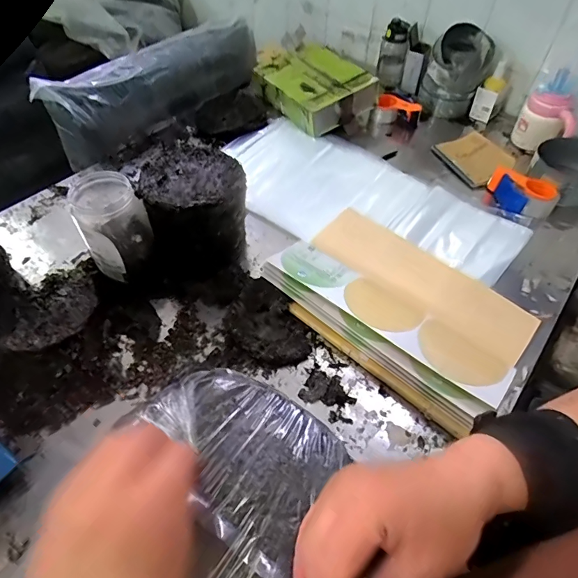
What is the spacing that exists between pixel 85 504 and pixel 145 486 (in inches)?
1.14

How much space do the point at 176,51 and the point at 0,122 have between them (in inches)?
34.55

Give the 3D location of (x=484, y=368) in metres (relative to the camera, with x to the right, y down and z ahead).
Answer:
(0.338, 0.138, 0.705)

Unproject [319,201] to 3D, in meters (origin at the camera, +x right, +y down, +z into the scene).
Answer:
(0.088, -0.248, 1.156)

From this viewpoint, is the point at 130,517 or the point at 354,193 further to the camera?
the point at 354,193

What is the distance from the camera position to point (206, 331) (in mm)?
806

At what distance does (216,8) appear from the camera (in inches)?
73.89

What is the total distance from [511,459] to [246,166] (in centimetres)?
107.9

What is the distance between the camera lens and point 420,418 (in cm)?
70.7

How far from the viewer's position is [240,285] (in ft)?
2.900

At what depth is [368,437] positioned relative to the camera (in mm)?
684

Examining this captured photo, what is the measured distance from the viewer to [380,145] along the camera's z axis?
1.287 m

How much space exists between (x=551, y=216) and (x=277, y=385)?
2.682ft

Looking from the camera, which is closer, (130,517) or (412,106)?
(130,517)

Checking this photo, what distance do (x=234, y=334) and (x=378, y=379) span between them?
11.13 inches

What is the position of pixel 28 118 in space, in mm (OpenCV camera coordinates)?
(-1027, -672, 1610)

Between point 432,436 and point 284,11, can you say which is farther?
point 284,11

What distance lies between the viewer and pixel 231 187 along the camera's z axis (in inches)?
31.43

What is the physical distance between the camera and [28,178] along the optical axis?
167.2cm

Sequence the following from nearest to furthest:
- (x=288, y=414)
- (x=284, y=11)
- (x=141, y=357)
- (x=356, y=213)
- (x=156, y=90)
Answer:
1. (x=288, y=414)
2. (x=141, y=357)
3. (x=356, y=213)
4. (x=156, y=90)
5. (x=284, y=11)

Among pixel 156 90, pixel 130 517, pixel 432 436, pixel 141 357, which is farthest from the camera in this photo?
pixel 156 90

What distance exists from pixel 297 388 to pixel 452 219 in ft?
2.040

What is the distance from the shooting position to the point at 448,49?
47.90 inches
